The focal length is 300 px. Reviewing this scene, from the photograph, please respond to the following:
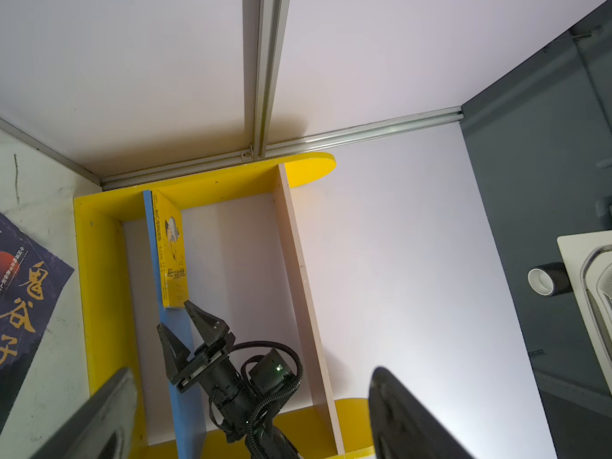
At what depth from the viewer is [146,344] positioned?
69.0cm

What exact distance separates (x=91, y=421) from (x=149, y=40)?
15.64 inches

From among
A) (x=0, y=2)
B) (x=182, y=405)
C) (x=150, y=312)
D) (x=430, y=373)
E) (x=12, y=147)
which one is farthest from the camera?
(x=430, y=373)

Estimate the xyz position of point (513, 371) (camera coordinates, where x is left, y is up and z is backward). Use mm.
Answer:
(-491, -321, -854)

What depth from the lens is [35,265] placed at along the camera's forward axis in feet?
1.16

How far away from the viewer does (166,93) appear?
1.448 ft

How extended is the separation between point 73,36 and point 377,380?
422 millimetres

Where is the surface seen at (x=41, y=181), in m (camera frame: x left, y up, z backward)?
(0.427, 0.073, -0.421)

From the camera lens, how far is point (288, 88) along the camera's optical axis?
20.76 inches

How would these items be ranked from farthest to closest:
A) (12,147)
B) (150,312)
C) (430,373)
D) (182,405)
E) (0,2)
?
(430,373) → (150,312) → (182,405) → (12,147) → (0,2)

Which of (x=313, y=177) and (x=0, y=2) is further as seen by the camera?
(x=313, y=177)

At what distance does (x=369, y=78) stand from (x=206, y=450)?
0.76m

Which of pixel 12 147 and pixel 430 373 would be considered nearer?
pixel 12 147

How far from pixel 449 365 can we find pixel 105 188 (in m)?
0.94

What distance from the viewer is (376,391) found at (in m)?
0.10

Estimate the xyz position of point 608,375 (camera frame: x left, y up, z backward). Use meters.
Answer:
(-1.583, -0.721, -1.963)

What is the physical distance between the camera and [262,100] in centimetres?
49.8

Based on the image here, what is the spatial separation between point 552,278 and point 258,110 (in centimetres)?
219.2

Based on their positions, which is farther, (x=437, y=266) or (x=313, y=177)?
(x=437, y=266)

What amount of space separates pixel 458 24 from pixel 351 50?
169 mm

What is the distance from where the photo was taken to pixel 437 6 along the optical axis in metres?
0.44

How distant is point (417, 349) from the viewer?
0.82 m

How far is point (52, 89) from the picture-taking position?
1.173 feet
